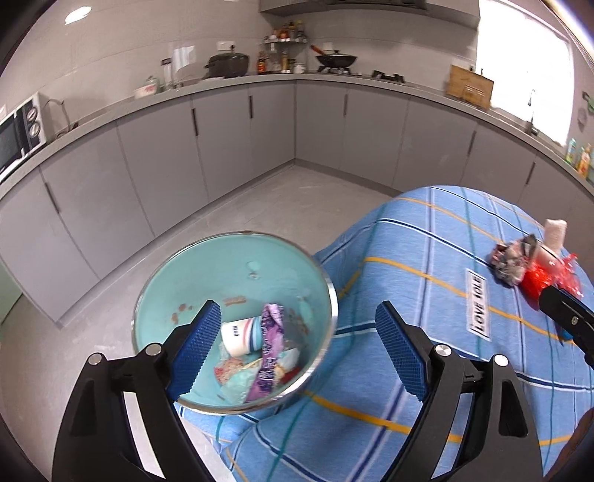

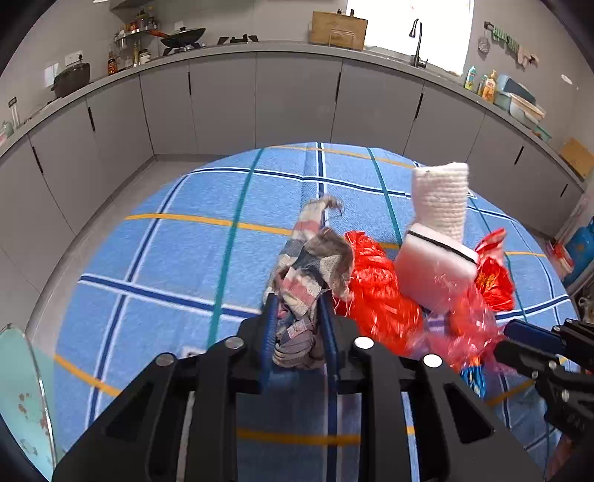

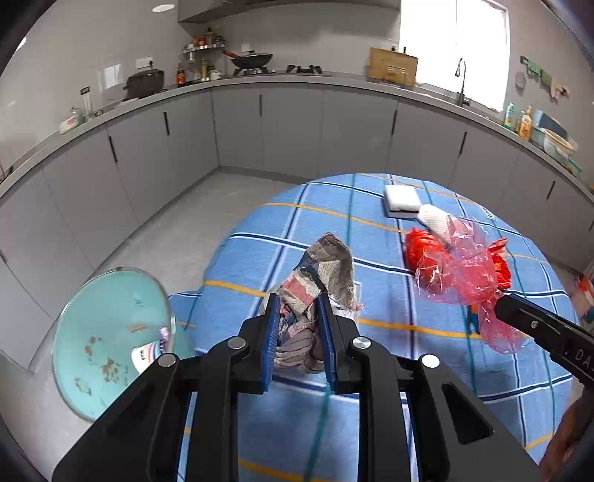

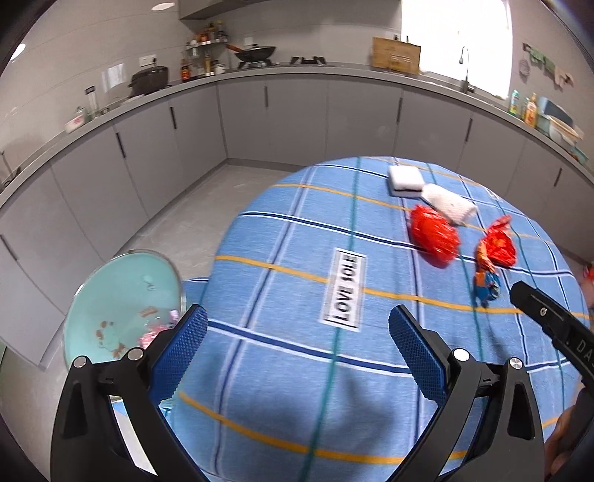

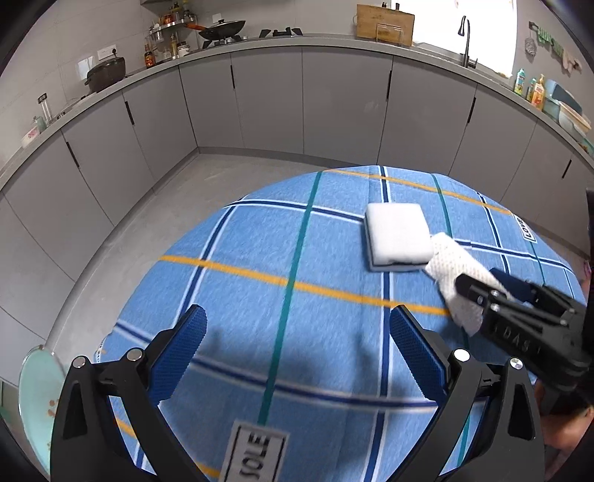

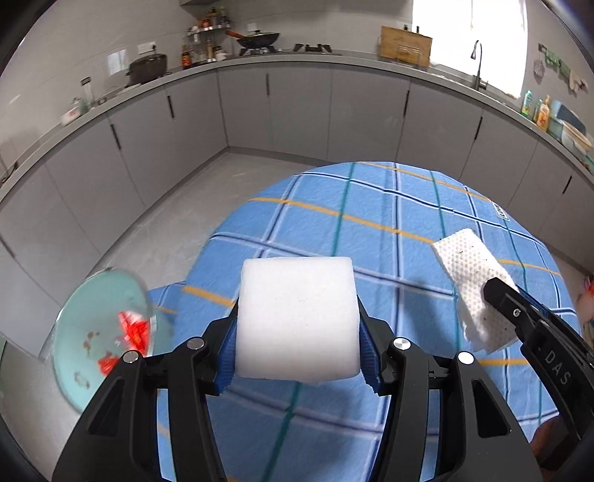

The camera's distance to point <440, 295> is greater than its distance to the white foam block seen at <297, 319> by 134 millimeters.
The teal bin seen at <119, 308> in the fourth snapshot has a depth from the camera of 297 millimeters.
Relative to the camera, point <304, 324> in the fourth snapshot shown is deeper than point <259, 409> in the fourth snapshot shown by 57 millimeters.
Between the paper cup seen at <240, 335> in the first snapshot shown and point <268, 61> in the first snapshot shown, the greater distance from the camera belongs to point <268, 61> in the first snapshot shown.
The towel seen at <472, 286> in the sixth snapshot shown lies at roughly 133 millimeters from the camera.
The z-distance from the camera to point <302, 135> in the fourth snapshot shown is 1390 millimeters.
